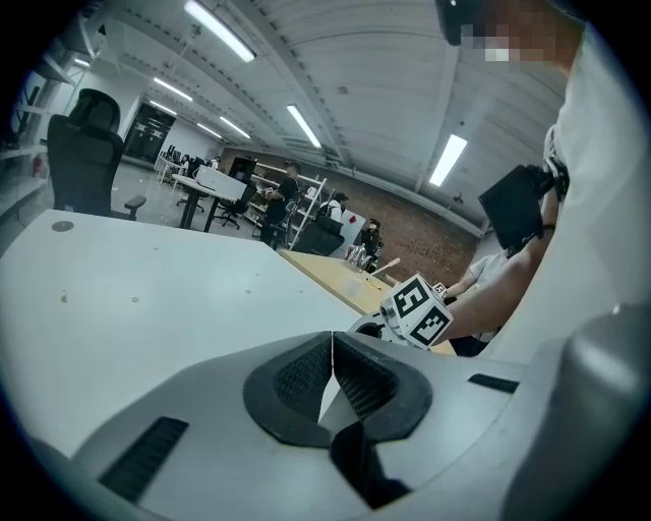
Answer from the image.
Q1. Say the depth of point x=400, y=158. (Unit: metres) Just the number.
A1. 2.60

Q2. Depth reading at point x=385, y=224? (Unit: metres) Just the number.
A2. 3.58

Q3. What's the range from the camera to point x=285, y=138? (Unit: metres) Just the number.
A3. 3.62

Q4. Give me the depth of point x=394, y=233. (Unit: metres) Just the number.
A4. 3.51

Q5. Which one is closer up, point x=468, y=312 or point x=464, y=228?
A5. point x=468, y=312

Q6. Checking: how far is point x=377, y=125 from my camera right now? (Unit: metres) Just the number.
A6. 2.06

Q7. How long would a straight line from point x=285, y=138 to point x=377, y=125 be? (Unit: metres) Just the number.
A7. 2.82

